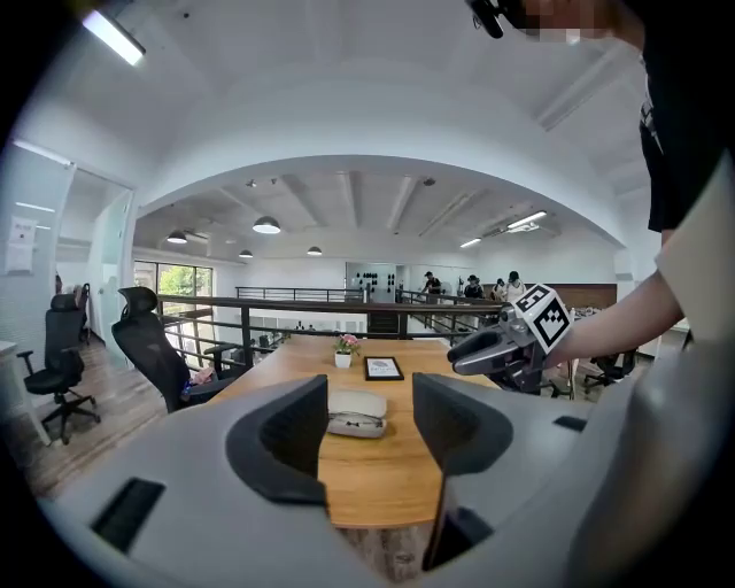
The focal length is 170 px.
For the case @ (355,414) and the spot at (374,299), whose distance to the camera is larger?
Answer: spot at (374,299)
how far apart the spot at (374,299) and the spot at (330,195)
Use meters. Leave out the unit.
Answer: 3.64
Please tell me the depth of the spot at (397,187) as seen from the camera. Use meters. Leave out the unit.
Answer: 3.93
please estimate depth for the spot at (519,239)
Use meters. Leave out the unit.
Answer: 4.51
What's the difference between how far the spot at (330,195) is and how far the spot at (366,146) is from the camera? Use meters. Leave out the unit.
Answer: 3.19
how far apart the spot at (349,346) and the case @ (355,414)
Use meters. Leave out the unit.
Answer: 0.32
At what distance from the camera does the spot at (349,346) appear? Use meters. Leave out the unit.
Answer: 0.70
